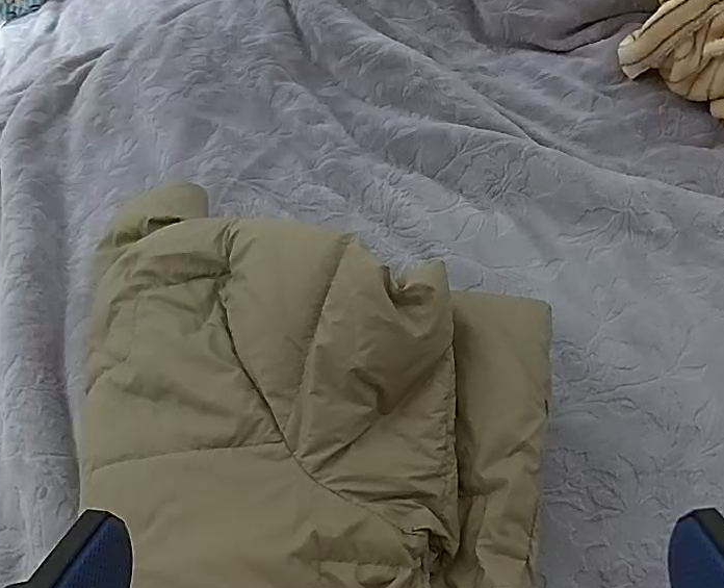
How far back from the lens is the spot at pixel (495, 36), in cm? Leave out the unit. 70.9
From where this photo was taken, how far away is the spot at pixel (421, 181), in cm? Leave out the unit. 58.7
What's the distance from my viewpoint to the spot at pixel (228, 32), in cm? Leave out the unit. 71.9
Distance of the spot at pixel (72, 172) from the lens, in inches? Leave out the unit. 27.0
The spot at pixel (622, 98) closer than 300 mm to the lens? Nope.
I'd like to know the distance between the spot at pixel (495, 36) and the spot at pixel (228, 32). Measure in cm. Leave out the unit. 32.0
